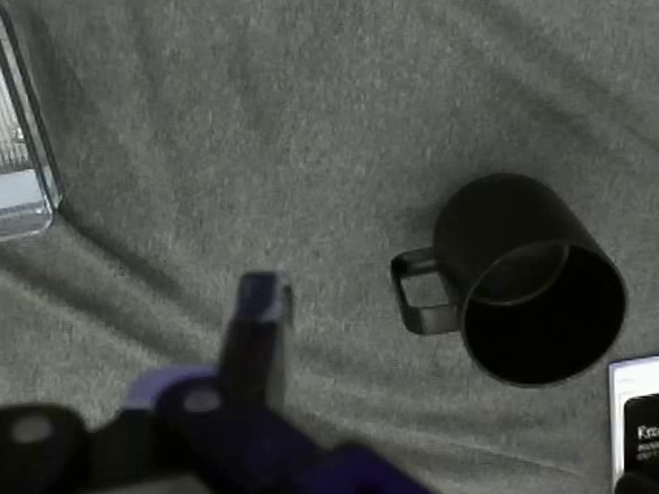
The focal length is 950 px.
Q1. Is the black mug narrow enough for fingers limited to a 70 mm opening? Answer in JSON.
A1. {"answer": false}

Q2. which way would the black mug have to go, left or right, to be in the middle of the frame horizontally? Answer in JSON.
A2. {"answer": "left"}

